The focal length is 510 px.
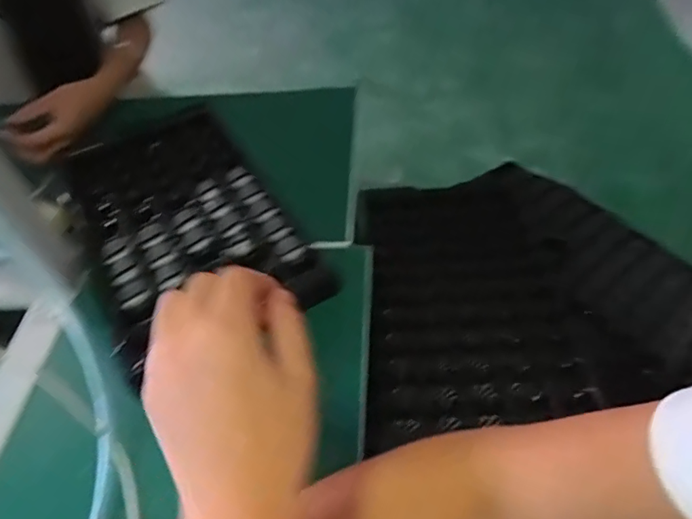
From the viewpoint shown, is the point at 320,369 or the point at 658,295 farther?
the point at 658,295

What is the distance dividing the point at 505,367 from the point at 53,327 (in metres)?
0.427

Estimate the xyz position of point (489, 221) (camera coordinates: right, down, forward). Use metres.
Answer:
(0.180, -0.047, 0.642)

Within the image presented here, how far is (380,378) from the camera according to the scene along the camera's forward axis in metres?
0.494

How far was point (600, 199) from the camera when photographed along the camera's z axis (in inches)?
70.27

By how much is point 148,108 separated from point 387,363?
1.836 feet

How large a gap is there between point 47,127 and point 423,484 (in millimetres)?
605

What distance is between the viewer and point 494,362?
50.2cm

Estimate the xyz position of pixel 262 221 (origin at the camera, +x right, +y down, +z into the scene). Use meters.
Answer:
(-0.087, -0.040, 0.539)

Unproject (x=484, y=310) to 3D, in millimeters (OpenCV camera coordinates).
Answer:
(148, 55, 551)

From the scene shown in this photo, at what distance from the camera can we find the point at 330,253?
20.68 inches

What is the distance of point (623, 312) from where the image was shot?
25.45 inches

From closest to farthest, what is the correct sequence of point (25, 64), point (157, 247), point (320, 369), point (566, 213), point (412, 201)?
point (320, 369)
point (157, 247)
point (412, 201)
point (566, 213)
point (25, 64)

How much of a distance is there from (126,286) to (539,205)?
53.4cm

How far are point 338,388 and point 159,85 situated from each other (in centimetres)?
257.4

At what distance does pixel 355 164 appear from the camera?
1.802 meters

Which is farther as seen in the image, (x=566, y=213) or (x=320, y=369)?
(x=566, y=213)

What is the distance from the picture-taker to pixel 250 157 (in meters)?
0.777

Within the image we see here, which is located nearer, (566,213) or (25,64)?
(566,213)

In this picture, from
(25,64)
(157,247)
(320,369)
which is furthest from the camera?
(25,64)

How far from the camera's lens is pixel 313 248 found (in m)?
0.527

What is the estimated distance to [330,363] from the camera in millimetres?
462

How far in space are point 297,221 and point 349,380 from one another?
0.395 meters
